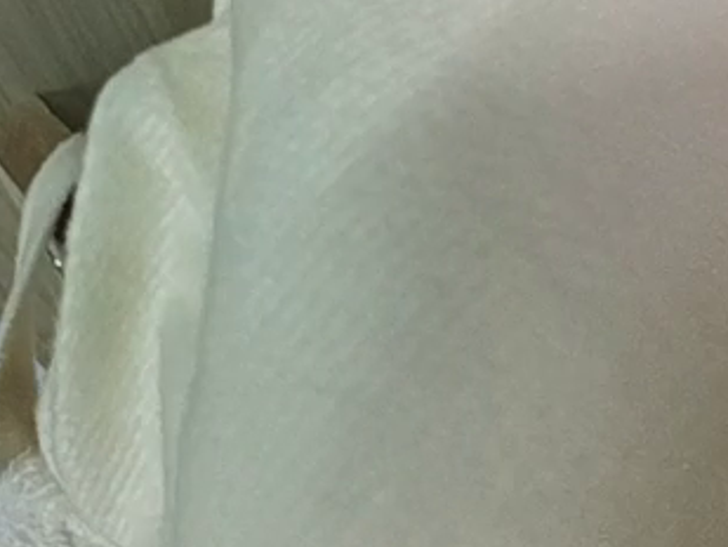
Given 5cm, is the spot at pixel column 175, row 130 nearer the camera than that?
no

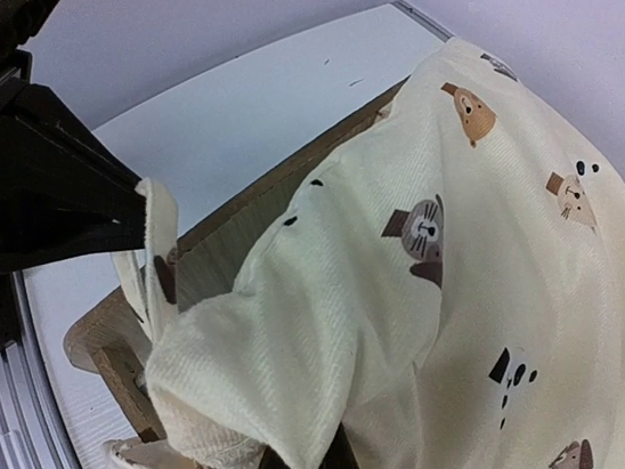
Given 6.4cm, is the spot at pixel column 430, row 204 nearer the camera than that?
no

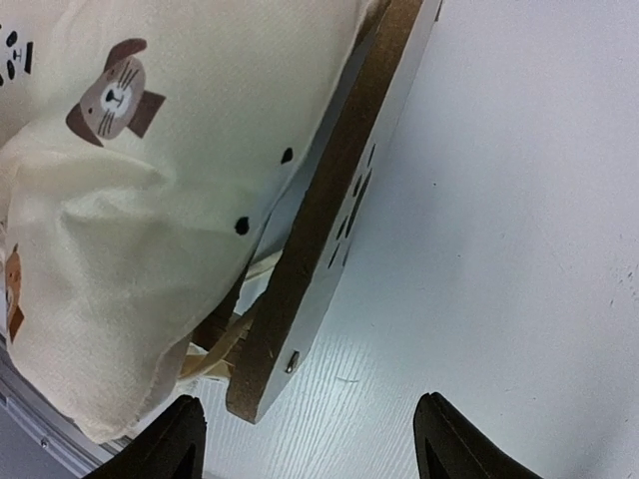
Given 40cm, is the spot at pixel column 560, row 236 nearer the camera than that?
yes

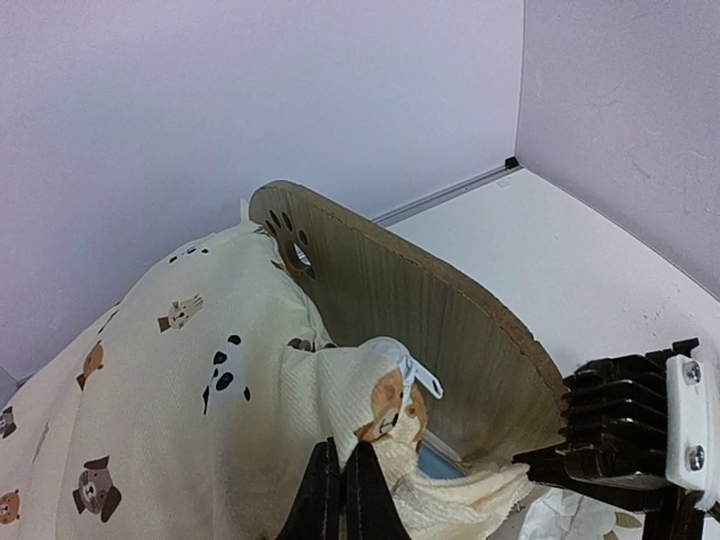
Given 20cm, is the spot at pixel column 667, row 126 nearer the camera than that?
no

